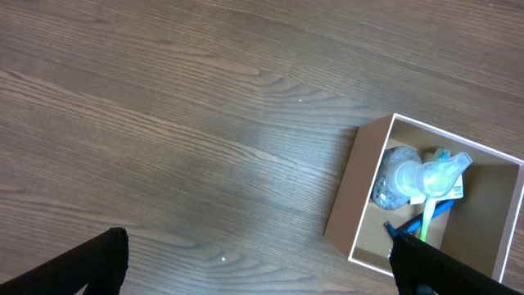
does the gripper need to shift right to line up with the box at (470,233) yes
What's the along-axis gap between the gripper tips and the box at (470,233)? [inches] 8.4
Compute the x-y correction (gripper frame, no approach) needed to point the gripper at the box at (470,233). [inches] right by 11.6; down by 7.9
